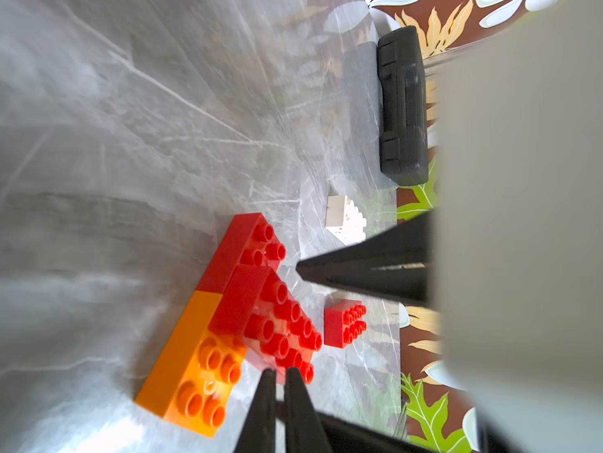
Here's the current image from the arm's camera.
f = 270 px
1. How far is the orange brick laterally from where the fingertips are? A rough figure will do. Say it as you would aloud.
Three centimetres left.
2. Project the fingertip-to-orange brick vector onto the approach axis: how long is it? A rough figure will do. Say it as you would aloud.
One centimetre.
